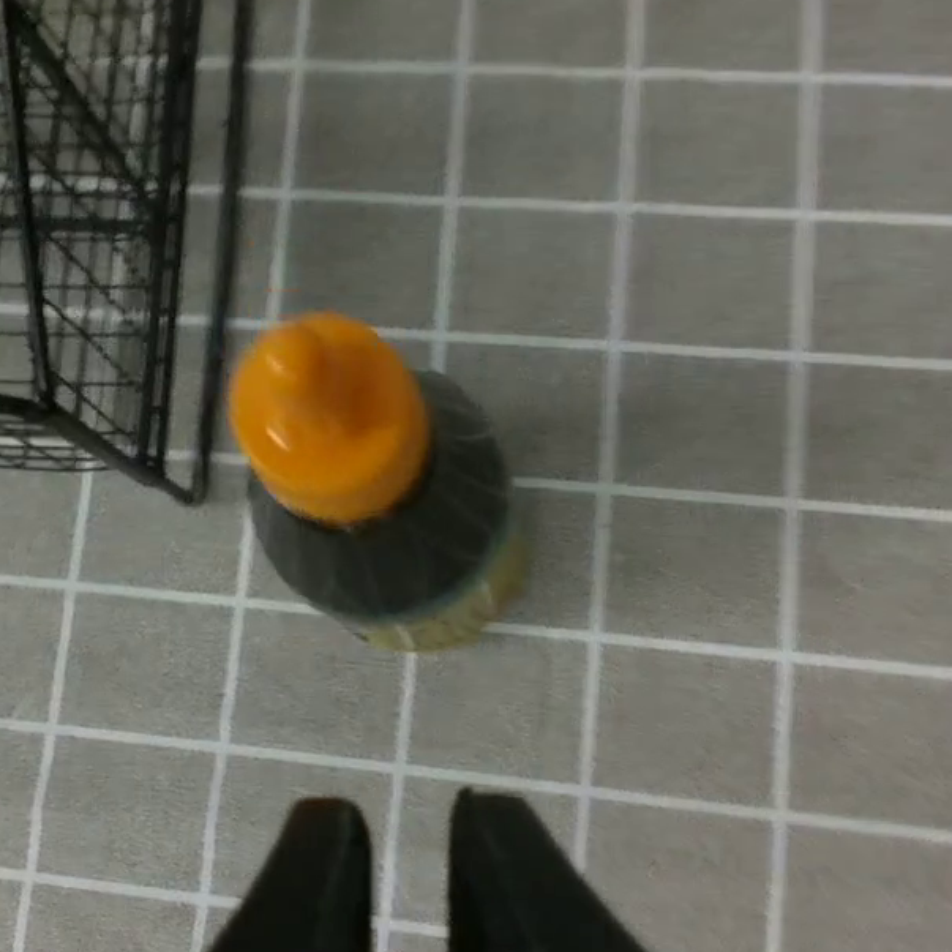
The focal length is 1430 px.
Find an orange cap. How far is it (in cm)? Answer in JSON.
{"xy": [330, 422], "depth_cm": 22.5}
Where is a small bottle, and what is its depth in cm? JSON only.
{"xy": [379, 472], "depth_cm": 23.3}
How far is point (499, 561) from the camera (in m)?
0.304
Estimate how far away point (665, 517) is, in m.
0.378
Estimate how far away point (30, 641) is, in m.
0.397
